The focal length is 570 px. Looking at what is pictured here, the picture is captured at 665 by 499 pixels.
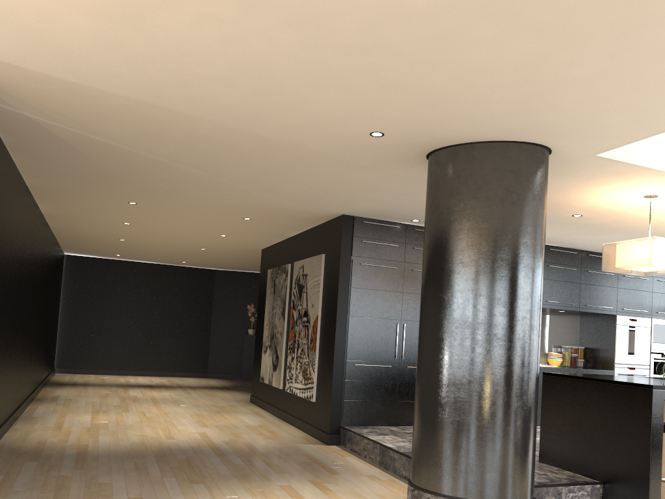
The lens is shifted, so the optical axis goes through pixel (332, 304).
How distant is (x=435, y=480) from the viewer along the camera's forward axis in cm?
408

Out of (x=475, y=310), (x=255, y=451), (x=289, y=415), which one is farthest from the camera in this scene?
(x=289, y=415)

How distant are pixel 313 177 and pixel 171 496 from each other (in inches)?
118

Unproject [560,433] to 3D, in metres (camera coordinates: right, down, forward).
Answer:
(2.06, 1.17, 5.20)

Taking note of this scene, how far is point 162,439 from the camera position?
642cm

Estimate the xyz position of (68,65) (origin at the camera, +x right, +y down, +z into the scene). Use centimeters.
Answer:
(-151, -137, 328)

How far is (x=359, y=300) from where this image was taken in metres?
6.88

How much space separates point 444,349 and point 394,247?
3.12m

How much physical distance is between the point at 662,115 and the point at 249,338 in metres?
11.6

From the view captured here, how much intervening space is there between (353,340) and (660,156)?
3.66m

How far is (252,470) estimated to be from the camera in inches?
209

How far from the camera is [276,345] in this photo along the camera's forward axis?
8.86 metres

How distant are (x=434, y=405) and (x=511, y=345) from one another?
0.69 meters

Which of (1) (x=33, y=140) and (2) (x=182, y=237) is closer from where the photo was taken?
(1) (x=33, y=140)

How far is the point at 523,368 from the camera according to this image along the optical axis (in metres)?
3.98

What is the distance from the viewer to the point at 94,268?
1340 cm

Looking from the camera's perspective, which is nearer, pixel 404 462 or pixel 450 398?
pixel 450 398

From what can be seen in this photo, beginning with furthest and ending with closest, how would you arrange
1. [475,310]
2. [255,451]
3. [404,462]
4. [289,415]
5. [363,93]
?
[289,415] → [255,451] → [404,462] → [475,310] → [363,93]

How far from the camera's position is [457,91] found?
3.30 meters

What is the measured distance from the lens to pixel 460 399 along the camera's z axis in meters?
4.03

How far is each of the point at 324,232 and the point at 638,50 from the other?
4.93 meters

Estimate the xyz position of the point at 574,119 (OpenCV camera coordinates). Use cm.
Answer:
(151, -116, 359)

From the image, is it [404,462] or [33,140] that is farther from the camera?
[404,462]
